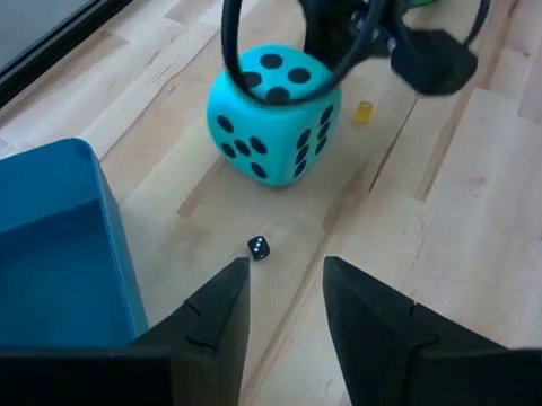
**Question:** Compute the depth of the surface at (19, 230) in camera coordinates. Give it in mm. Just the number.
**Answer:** 291

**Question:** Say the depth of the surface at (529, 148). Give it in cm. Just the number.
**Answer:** 34

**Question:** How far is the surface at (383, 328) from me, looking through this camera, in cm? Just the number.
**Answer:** 7

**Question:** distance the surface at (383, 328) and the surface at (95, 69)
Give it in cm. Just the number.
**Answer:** 41

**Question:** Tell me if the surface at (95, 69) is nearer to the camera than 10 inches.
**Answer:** no

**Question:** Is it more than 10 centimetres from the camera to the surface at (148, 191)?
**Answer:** yes

